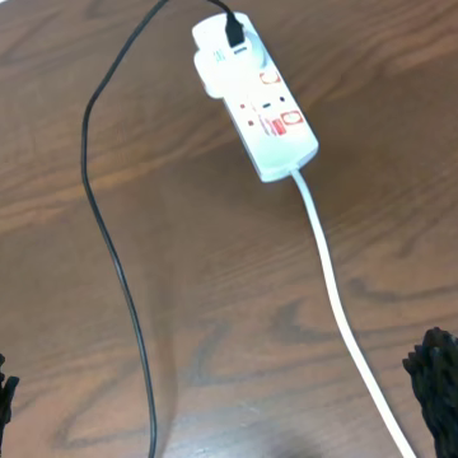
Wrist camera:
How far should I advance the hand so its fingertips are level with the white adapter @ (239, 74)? Something like 14.4 inches.
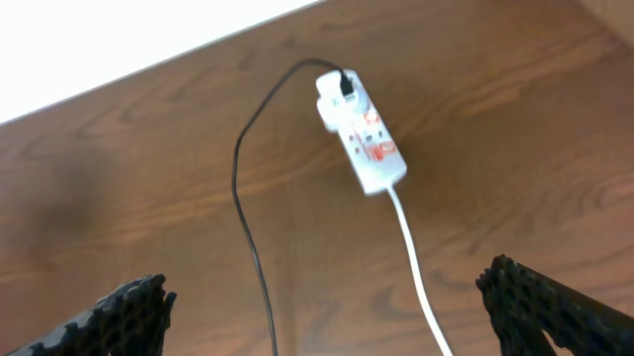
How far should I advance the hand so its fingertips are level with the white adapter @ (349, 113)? Something like 14.5 inches.
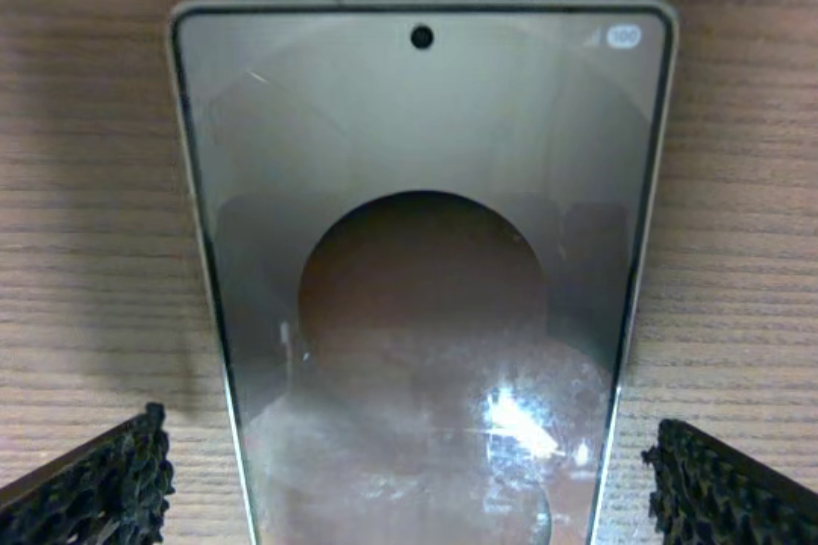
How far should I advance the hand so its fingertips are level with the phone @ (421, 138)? Something like 0.4 inches.
